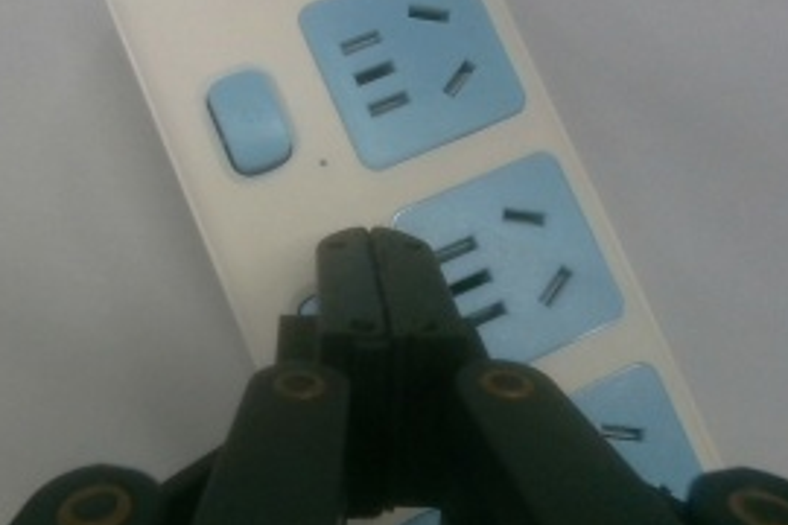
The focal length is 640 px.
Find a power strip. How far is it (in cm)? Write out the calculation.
Position in the image: (351, 106)
Edges: (223, 279), (558, 125)
Size in pixels = √((558 - 223)² + (279 - 125)²) = 369 px
Real size ≈ 6.8 cm
Distance = focal length × real size / size in pixels = 640 × 6.8 / 369 = 11.8 cm
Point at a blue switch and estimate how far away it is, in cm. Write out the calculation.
Position in the image: (246, 103)
Edges: (232, 73), (271, 171)
Size in pixels = √((271 - 232)² + (171 - 73)²) = 105 px
Real size ≈ 1.9 cm
Distance = focal length × real size / size in pixels = 640 × 1.9 / 105 = 11.6 cm
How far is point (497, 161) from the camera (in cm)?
11.6
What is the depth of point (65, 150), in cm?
14.1
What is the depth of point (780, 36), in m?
0.157
